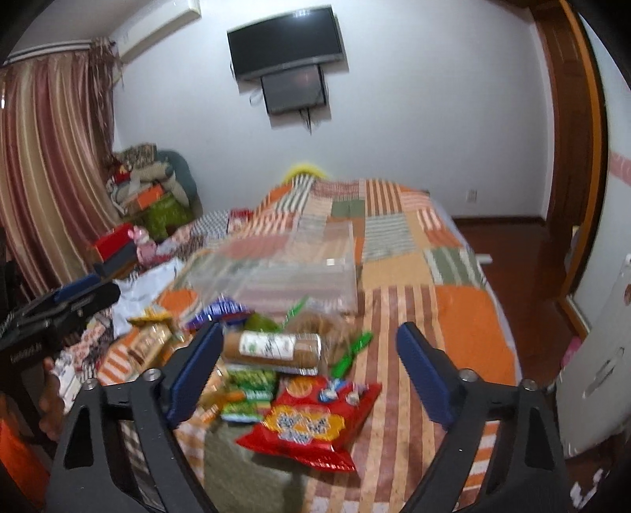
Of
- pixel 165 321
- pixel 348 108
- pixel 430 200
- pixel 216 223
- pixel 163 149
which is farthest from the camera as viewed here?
pixel 163 149

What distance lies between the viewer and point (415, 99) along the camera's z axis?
47.27 inches

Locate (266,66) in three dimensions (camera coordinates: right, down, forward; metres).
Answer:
(-0.268, -1.247, 1.168)

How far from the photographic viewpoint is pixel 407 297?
31.6cm

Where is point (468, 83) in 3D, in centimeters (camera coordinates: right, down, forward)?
(106.8, -119.1, 102.7)

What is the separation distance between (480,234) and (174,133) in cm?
250.6

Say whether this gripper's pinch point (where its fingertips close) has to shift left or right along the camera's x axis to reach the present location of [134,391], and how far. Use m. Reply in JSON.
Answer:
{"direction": "left", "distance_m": 0.058}

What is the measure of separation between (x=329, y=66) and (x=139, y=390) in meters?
1.710

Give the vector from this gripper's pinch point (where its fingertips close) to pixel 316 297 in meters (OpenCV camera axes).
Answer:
(0.009, 0.007, 0.170)

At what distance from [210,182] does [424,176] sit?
62.91 inches

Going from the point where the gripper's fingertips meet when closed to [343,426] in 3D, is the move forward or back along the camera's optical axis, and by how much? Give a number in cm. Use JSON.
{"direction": "forward", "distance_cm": 2.3}

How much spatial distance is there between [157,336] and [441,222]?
67.9 cm

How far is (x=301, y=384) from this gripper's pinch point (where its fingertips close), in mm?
108

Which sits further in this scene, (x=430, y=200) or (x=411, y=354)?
(x=430, y=200)

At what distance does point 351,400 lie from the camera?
0.178 meters

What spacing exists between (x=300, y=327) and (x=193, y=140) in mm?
1875

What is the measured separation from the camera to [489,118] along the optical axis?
112.1 centimetres

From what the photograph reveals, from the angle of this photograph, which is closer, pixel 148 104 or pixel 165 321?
pixel 165 321

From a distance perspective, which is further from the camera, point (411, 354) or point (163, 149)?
point (163, 149)

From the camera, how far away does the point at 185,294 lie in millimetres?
455

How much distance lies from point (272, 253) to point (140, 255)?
95.9 cm

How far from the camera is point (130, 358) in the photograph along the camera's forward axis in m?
0.235

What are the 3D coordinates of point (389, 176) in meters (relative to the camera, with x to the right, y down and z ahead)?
(0.551, -0.583, 1.535)

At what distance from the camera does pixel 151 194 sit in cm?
144.9

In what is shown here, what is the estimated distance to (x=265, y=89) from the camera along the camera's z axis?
49.57 inches

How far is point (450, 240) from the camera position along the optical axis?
491mm

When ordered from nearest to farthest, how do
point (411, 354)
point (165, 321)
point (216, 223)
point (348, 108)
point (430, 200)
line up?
1. point (411, 354)
2. point (165, 321)
3. point (430, 200)
4. point (216, 223)
5. point (348, 108)
